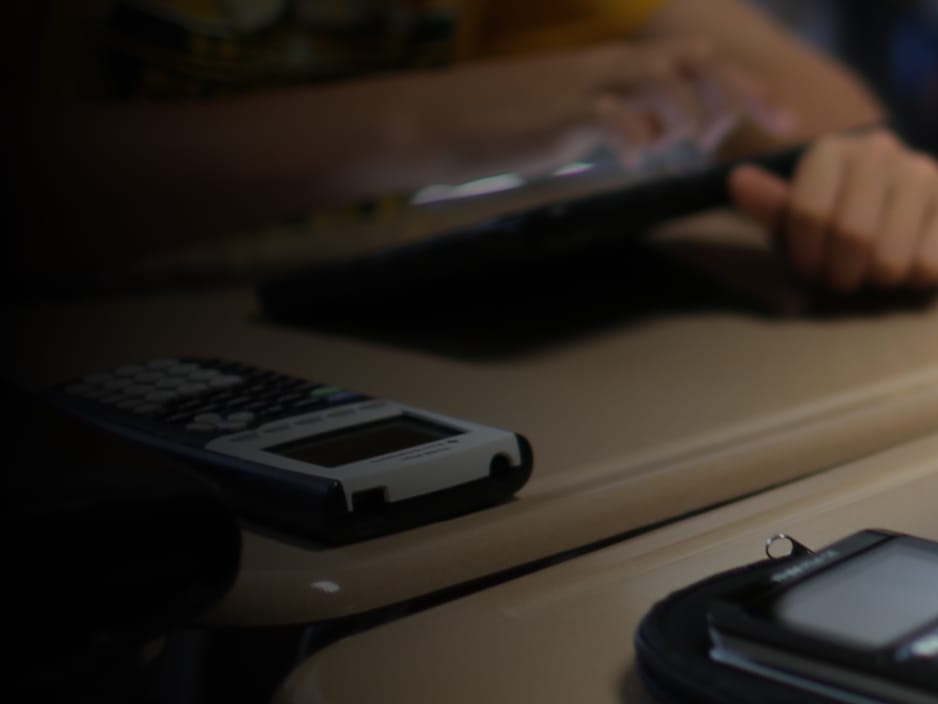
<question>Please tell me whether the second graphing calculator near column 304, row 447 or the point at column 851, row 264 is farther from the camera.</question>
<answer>point at column 851, row 264</answer>
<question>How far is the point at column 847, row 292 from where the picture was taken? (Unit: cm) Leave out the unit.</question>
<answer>107.8</answer>
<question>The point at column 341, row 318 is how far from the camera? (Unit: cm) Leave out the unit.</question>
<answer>104.4</answer>
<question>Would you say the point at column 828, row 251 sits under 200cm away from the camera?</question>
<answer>Yes</answer>
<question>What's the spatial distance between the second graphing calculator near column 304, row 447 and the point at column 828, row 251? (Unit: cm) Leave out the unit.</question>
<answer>39.0</answer>
